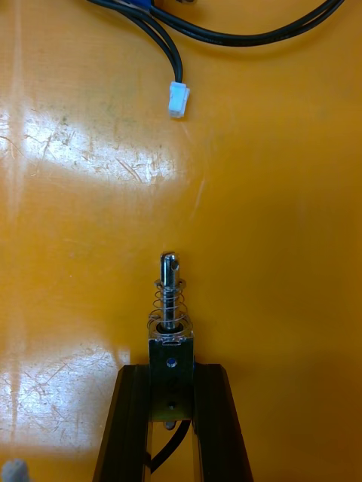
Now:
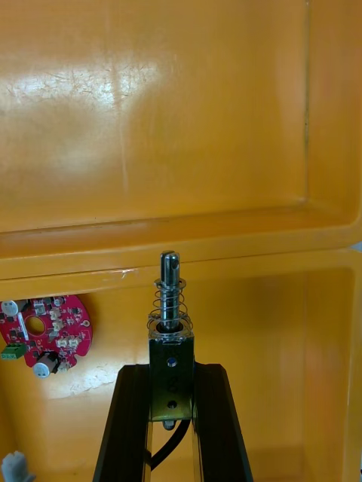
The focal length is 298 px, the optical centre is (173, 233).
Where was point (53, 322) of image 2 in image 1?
out of view
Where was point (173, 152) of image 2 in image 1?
hidden
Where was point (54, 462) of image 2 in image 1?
out of view
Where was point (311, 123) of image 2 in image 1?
out of view
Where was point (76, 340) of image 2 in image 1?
out of view
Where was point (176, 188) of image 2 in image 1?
out of view
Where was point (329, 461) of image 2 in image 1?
out of view
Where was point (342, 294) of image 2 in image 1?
out of view
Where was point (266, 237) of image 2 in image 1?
out of view
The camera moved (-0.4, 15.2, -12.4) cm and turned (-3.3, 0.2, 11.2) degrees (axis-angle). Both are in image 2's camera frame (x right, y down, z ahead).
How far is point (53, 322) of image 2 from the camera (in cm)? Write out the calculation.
In image 1: out of view, so can't triangulate
Estimated depth ≈ 25.6 cm
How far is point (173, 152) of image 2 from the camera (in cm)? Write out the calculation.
In image 1: hidden, so can't triangulate
Estimated depth ≈ 24.3 cm
